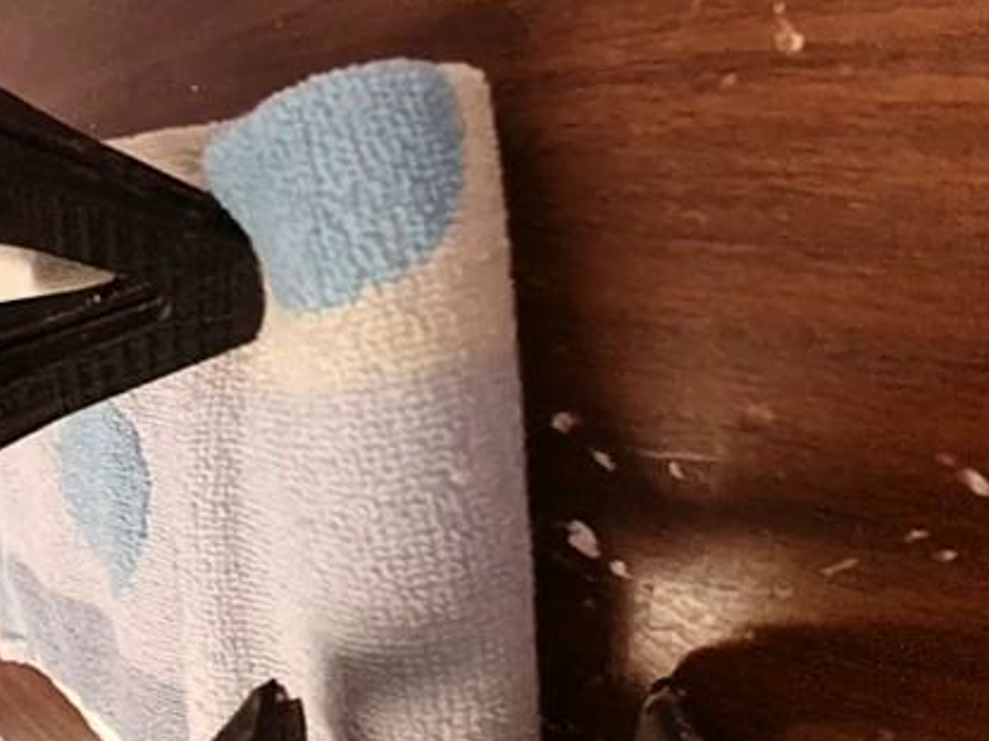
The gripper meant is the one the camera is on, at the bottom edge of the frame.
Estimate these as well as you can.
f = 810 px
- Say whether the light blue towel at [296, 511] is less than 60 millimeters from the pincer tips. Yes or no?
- yes
